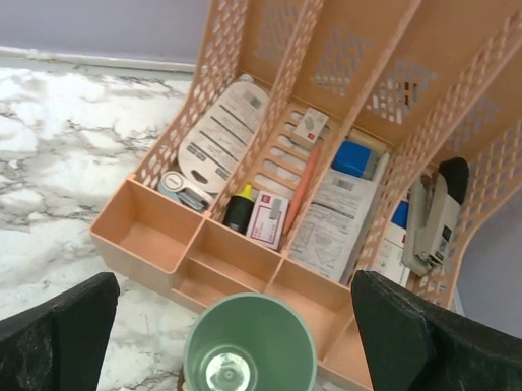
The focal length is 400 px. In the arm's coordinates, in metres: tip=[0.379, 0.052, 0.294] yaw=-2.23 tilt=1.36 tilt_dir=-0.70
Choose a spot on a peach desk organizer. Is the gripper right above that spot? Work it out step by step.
Peach desk organizer: pixel (448, 70)
Where the gripper would land: (199, 371)
Error right in the image ≈ 0.241 m
Error up in the image ≈ 0.284 m
Image right, in the arm's axes = (cos(yaw), sin(yaw)) = (cos(-2.23), sin(-2.23)) = (-0.612, -0.790)
Image up, in the arm's axes = (-sin(yaw), cos(yaw)) = (0.790, -0.612)
Move = error right * image right + error up * image up = 0.241 * (-0.612, -0.790) + 0.284 * (0.790, -0.612) = (0.077, -0.364) m
New position = tip + move = (0.379, 0.052) + (0.077, -0.364) = (0.456, -0.312) m
Distance to move = sqrt(0.077^2 + (-0.364)^2) = 0.372 m
Lined up (within 0.02 m)? 0.372 >= 0.02, so no
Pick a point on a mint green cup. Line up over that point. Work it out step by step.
Mint green cup: pixel (249, 359)
Where the gripper would land: (199, 371)
Error right in the image ≈ 0.046 m
Error up in the image ≈ 0.012 m
Image right, in the arm's axes = (cos(yaw), sin(yaw)) = (cos(-2.23), sin(-2.23)) = (-0.612, -0.790)
Image up, in the arm's axes = (-sin(yaw), cos(yaw)) = (0.790, -0.612)
Move = error right * image right + error up * image up = 0.046 * (-0.612, -0.790) + 0.012 * (0.790, -0.612) = (-0.019, -0.044) m
New position = tip + move = (0.379, 0.052) + (-0.019, -0.044) = (0.360, 0.008) m
Distance to move = sqrt((-0.019)^2 + (-0.044)^2) = 0.048 m
Already lined up (within 0.02 m)? 0.048 >= 0.02, so no
